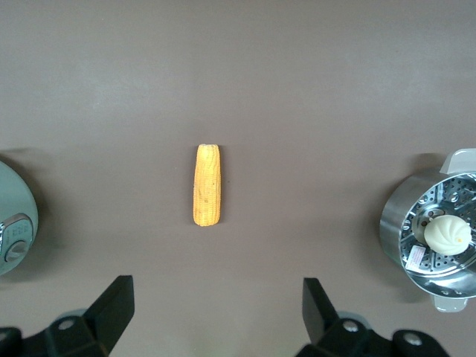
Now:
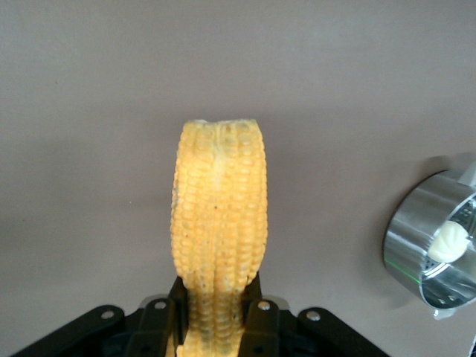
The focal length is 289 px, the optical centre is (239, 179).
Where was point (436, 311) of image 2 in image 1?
[436, 299]
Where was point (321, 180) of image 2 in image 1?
[309, 166]
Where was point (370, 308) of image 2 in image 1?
[375, 294]
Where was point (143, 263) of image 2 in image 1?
[180, 212]
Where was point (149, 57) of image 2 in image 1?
[187, 83]
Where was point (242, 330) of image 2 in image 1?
moved
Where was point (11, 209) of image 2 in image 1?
[113, 167]
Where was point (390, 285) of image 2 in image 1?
[395, 274]
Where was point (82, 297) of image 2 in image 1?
[143, 229]
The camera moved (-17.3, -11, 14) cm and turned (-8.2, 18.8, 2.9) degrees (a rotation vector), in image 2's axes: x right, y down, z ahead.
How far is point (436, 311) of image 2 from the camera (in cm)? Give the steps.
Same point in image 1: (436, 299)
Lens distortion: small
Corrected for the turn = (436, 299) rotated by (8.2, -18.8, -2.9) degrees = (318, 234)
Disparity in x = 318 - 436 = -118 px
Pixels from centre = 318 - 239 = 79 px
Depth = (focal length * move right - pixels from centre * move ahead) / disparity = (289 * (-17.3) - 79 * 14) / (-118) = (-4999.7 - 1106) / (-118) = -6105.7 / (-118) = 51.7 cm
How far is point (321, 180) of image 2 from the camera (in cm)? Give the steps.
Same point in image 1: (309, 166)
Lens distortion: small
Corrected for the turn = (309, 166) rotated by (8.2, -18.8, -2.9) degrees = (211, 123)
Disparity in x = 211 - 321 = -110 px
Pixels from centre = 211 - 239 = -28 px
Depth = (focal length * move right - pixels from centre * move ahead) / disparity = (289 * (-17.3) - (-28) * 14) / (-110) = (-4999.7 - (-392)) / (-110) = -4607.7 / (-110) = 41.9 cm
